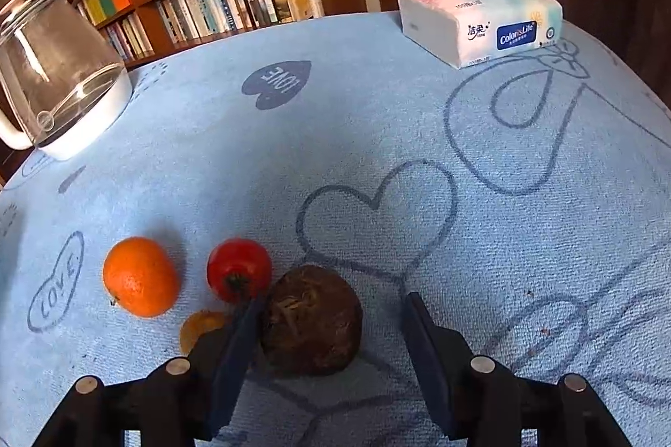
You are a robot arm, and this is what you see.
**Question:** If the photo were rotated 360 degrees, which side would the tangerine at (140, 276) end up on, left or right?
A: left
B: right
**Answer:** A

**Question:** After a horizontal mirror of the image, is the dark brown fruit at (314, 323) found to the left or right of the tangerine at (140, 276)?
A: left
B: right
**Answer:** A

